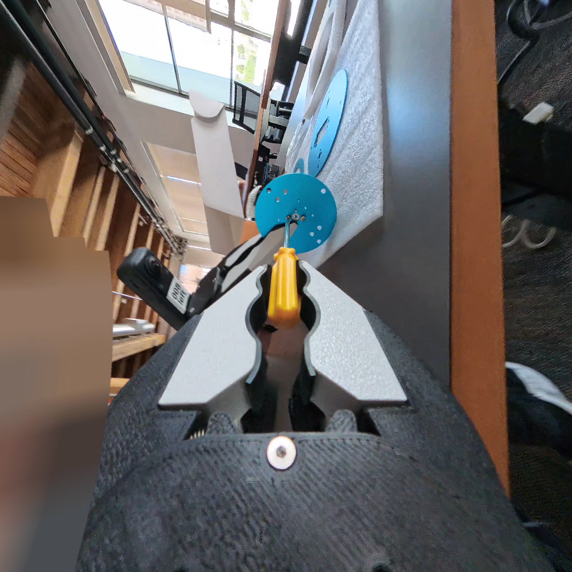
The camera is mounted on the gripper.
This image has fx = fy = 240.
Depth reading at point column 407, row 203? Approximately 5.5 inches
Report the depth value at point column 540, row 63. Approximately 28.2 inches
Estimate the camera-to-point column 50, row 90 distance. Approximately 126.0 inches
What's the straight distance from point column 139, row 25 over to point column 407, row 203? Approximately 185.7 inches
